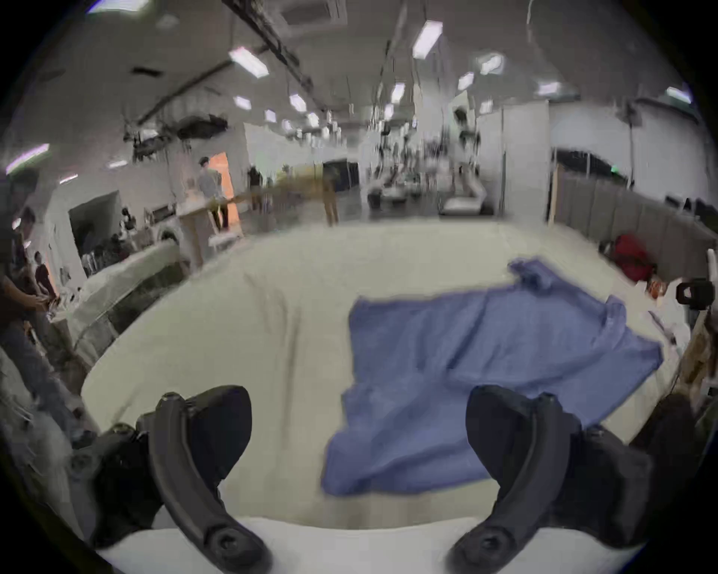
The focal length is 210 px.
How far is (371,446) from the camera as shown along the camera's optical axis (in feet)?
0.639

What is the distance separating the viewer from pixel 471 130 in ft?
5.870

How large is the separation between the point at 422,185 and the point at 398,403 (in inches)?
204.02

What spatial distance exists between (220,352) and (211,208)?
2.029 meters

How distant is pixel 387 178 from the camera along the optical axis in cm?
360.0

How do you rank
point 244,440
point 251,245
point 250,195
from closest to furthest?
1. point 244,440
2. point 251,245
3. point 250,195

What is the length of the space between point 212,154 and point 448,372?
8.277m

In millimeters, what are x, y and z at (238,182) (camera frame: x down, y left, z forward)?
(-3417, 3926, 5653)

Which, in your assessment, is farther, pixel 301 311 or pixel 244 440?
pixel 301 311

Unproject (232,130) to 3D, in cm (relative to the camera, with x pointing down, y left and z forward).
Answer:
(-500.6, 405.1, 474.3)

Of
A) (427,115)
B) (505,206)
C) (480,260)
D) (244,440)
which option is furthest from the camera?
(427,115)

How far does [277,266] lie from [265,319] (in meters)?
0.323

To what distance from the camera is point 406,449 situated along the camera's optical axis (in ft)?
0.615

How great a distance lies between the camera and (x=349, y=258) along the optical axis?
706 mm

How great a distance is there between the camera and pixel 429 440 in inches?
7.66

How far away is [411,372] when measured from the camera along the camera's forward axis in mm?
291

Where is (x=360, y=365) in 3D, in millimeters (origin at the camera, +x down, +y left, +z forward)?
(119, -2, 313)

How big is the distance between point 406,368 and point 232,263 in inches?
33.05

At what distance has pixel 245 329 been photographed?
0.413 meters

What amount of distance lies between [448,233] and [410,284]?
50.2 centimetres

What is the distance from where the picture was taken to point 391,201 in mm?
3615

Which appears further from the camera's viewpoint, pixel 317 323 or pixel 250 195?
pixel 250 195
